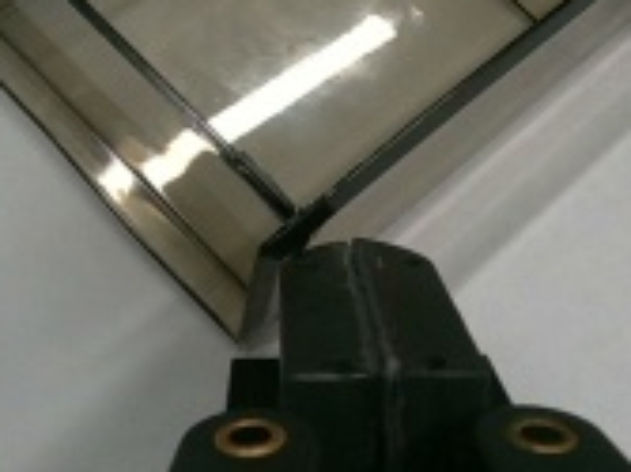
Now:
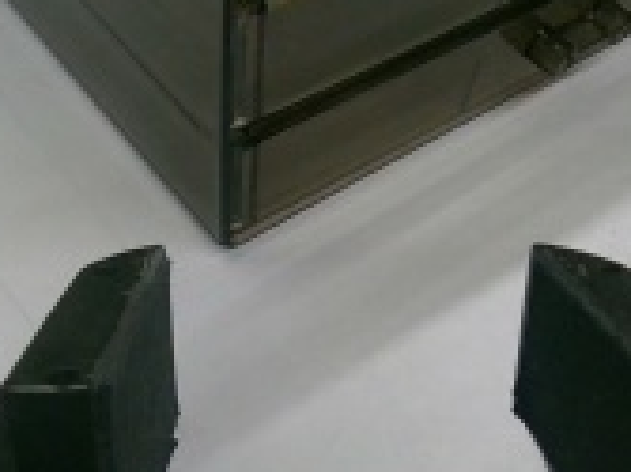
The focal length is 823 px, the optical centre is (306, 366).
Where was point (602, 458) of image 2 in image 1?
on the gripper
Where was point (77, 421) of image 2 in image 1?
on the gripper
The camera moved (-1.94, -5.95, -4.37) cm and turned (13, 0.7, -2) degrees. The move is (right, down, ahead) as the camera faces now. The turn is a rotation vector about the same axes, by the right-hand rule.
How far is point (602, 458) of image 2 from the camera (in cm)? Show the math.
In image 1: it moves with the camera, so can't triangulate
Estimated depth ≈ 9.6 cm
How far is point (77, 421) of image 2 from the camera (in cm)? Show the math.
In image 1: it moves with the camera, so can't triangulate
Estimated depth ≈ 8.1 cm
